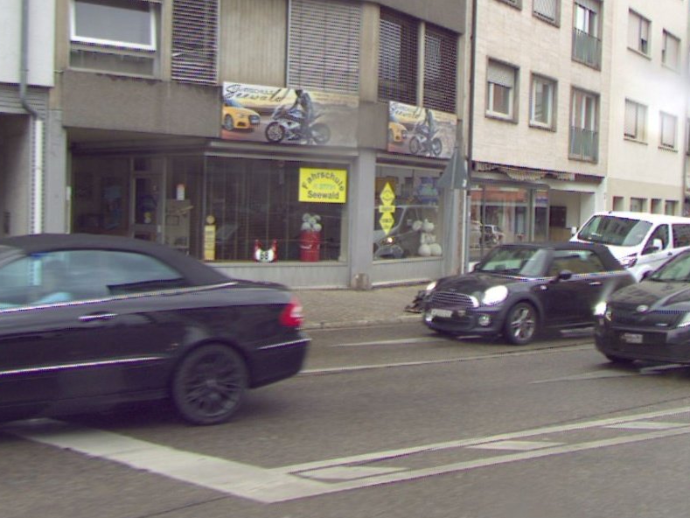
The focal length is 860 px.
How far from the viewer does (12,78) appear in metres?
13.5

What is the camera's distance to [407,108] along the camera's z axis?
61.0 ft

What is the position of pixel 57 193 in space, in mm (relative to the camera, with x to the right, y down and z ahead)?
(-4832, -1054, 14112)

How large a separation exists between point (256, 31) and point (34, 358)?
11.5 m

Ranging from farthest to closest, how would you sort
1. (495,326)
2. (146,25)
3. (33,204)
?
(146,25)
(33,204)
(495,326)

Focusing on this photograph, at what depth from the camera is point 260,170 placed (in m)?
24.8

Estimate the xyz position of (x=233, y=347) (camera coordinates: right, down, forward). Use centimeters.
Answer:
(-87, 66, 664)

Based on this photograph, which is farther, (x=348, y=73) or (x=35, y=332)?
(x=348, y=73)

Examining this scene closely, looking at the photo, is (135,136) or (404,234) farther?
(404,234)

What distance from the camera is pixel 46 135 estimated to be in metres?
13.9

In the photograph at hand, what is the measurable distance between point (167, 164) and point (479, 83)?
26.2ft

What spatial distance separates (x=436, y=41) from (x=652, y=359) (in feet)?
40.0

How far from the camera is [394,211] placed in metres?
22.1

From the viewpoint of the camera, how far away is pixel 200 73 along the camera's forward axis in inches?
627

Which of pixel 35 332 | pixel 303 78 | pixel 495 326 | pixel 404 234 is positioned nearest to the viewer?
pixel 35 332

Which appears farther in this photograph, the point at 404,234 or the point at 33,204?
the point at 404,234

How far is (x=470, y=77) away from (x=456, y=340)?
1088 centimetres

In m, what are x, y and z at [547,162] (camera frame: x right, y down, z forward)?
(5.86, -2.71, 25.42)

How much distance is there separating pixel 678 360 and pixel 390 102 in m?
9.33

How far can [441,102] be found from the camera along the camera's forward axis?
2075 cm

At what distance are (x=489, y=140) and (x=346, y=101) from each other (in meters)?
6.35

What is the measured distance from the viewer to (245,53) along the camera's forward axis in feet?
52.8

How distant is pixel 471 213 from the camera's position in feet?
76.4
